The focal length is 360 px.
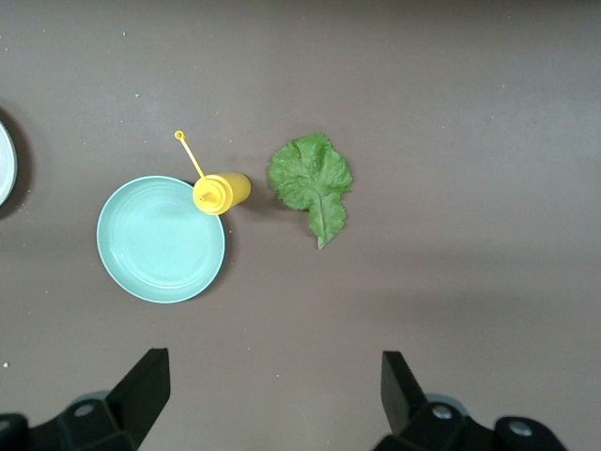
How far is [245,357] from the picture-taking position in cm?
60.6

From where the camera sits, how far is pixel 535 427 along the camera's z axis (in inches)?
3.72

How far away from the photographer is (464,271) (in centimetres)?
57.2

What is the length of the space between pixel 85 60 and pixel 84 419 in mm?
594

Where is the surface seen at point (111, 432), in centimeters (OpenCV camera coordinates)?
(-5.1, 5.5, 9.7)

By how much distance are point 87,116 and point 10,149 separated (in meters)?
0.122

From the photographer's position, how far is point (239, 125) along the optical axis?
1.794 ft

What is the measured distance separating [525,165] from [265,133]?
15.55 inches

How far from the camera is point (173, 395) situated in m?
0.622

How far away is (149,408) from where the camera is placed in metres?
0.131

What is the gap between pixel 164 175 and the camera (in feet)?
1.844

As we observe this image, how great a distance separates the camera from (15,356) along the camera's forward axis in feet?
2.033

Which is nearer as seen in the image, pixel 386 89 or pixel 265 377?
pixel 386 89

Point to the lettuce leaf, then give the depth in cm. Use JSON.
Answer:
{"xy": [312, 181], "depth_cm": 54.5}

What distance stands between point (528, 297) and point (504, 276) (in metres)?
0.053

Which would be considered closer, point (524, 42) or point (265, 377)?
point (524, 42)

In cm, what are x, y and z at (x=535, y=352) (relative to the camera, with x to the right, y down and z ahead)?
(38.2, 20.6, 59.0)
